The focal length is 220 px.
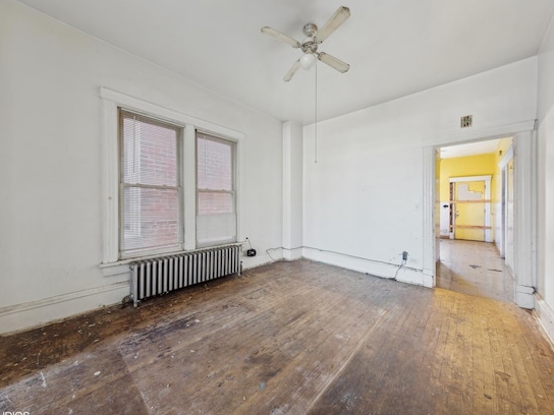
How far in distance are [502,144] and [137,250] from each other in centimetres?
791

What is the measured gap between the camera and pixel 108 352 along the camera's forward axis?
5.84ft

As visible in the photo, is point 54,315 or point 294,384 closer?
point 294,384

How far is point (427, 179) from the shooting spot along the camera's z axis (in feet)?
10.8

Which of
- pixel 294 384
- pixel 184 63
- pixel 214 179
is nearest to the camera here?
pixel 294 384

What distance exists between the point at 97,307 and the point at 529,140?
529 cm

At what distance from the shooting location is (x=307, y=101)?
3766mm

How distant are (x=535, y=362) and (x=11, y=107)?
16.0 feet

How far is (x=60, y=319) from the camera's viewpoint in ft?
7.21

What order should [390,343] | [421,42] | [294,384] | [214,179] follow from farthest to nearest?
[214,179] > [421,42] > [390,343] > [294,384]

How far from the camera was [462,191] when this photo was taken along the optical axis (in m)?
7.65

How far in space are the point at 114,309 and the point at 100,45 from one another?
2961 millimetres

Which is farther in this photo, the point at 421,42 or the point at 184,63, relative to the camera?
the point at 184,63

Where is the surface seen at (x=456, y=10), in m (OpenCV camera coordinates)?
(1.59, -1.75, 1.96)

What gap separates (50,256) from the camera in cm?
215

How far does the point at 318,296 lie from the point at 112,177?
288 centimetres

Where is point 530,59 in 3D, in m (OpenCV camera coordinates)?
(2.92, -1.71, 2.57)

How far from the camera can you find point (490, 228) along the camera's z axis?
6.90 metres

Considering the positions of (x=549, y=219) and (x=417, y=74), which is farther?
(x=417, y=74)

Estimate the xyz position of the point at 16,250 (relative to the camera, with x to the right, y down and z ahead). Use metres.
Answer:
(-2.38, 0.39, 1.98)

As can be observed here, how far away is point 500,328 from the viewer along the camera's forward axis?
2.23m

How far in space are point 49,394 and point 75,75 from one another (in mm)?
2791

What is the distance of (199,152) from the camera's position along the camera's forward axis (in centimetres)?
340
